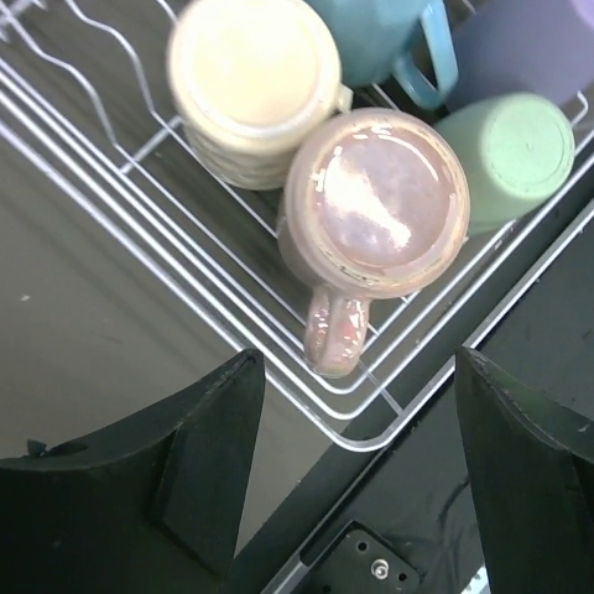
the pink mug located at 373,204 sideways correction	right 0.006 m
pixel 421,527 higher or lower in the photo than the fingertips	lower
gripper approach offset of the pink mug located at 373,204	0.084 m
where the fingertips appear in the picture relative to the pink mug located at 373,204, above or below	below
